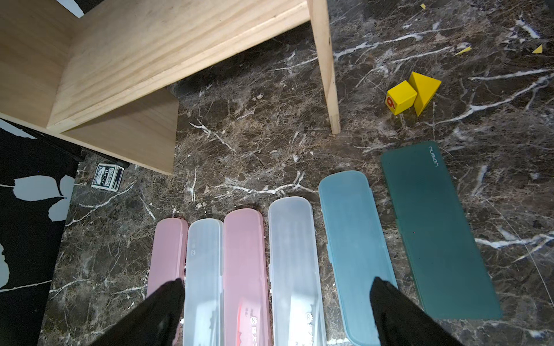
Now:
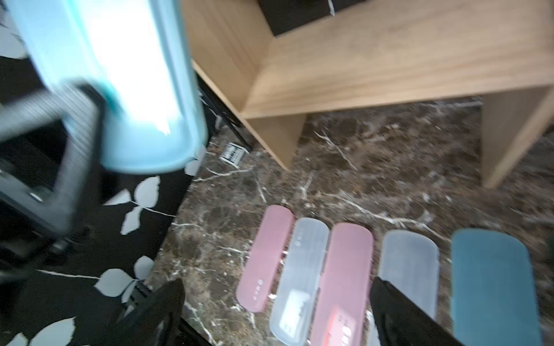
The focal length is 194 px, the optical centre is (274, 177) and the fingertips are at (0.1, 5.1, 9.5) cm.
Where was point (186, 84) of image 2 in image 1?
out of view
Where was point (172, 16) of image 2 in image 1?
out of view
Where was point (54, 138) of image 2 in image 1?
out of view
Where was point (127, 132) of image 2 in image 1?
out of view
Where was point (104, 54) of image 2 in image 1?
out of view
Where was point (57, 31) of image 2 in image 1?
out of view
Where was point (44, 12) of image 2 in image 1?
out of view
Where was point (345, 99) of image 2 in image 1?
[148, 78]
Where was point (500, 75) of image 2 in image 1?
[267, 18]
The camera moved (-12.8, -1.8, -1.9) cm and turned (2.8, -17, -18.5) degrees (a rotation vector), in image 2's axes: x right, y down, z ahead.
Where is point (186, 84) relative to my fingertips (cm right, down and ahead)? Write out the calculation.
In image 1: out of view, so can't triangulate
Estimated depth ≈ 9.9 cm
Right of the camera ≈ -4.5 cm
Down from the camera ≈ -4.4 cm
From the fingertips = (right, down, depth) - fingertips = (-4.5, -4.4, 9.9) - (0.1, 5.1, 9.5) = (-4.6, -9.5, 0.4) cm
Between the fingers? no
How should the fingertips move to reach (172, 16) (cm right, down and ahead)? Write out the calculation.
In image 1: out of view, so can't triangulate
Estimated depth ≈ 8.6 cm
Right of the camera ≈ -4.5 cm
Down from the camera ≈ -6.7 cm
From the fingertips = (right, down, depth) - fingertips = (-4.5, -6.7, 8.6) - (0.1, 5.1, 9.5) = (-4.6, -11.8, -0.9) cm
Between the fingers? no
